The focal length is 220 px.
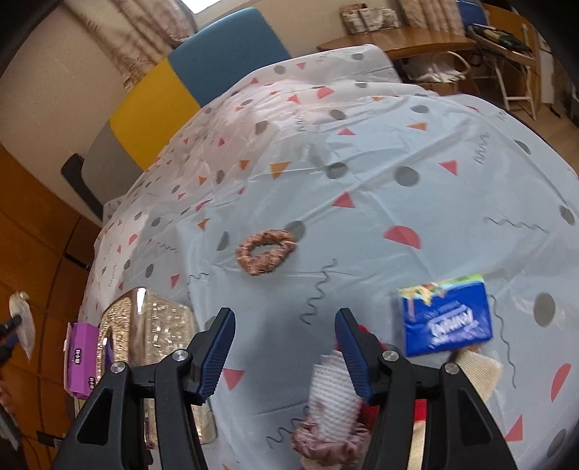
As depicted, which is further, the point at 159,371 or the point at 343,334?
the point at 343,334

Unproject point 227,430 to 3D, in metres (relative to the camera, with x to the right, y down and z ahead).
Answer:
(-0.061, 0.189, 0.174)

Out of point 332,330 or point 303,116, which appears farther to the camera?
point 303,116

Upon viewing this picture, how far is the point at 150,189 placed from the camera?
61.9 centimetres

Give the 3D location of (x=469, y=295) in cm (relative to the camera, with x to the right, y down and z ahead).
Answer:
(13.6, 3.2, 12.0)

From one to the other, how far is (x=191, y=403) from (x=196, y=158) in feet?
1.96

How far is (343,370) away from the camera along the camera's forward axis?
5.23 inches

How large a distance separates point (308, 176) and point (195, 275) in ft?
0.69

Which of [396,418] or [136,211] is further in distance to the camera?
[136,211]

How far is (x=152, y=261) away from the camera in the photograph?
39.7cm

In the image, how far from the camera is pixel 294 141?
0.984ft

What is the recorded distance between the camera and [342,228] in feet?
0.77

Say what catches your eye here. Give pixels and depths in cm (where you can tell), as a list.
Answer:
- white ribbed cloth [333, 401]: 12.0 cm
- brown scrunchie [266, 251]: 26.1 cm
- dotted tablecloth [362, 163]: 26.1 cm
- blue tissue pack [447, 320]: 12.2 cm
- pink scrunchie [326, 447]

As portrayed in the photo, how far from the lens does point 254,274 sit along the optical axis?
0.26m

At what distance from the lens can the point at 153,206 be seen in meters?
0.54

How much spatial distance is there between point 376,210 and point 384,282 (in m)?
0.08

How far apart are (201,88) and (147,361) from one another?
2.787ft

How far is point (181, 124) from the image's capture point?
2.271 ft
